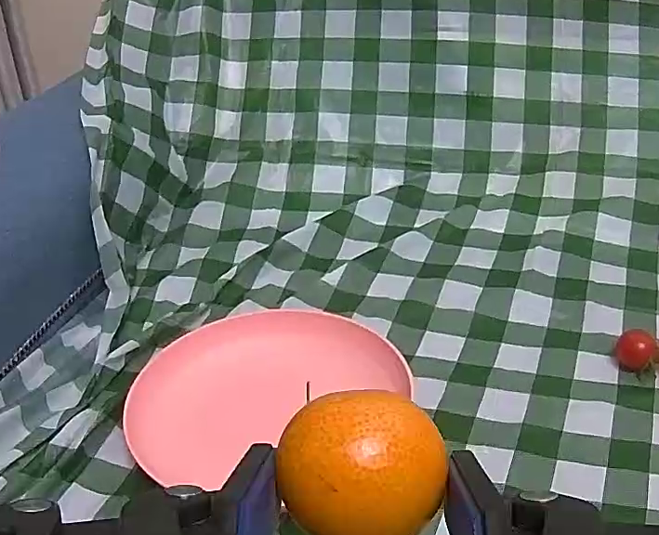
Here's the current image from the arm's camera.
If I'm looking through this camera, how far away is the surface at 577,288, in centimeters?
approx. 56.9cm
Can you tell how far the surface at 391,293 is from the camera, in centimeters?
approx. 59.7cm
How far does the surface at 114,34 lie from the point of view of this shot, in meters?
approx. 0.710m
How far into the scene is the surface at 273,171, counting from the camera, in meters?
approx. 0.749m
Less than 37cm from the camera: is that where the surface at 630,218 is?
no
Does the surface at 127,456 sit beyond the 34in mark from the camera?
no
